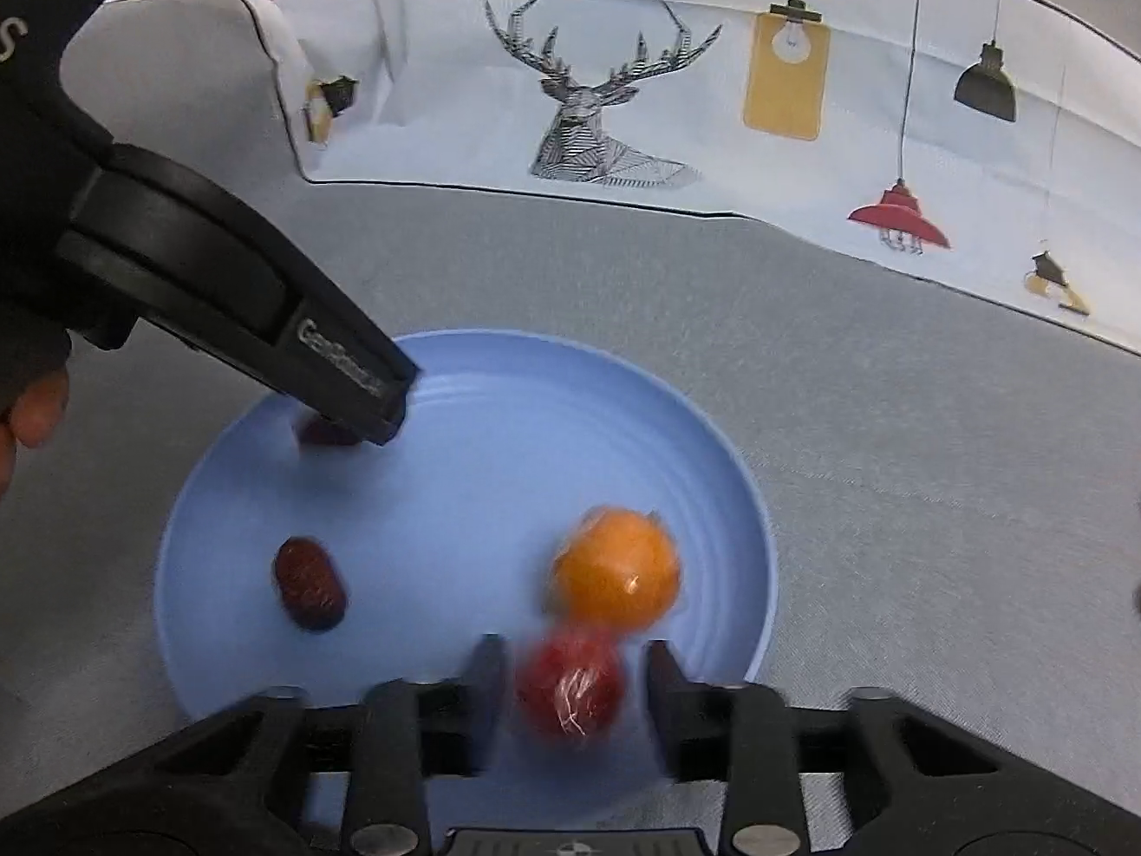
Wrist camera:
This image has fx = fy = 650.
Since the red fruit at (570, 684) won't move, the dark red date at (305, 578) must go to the right in the image to meet it.
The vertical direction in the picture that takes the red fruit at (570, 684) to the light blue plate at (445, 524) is up.
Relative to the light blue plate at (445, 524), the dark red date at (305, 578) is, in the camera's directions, 0.04 meters left, 0.02 meters down and 0.03 meters back.
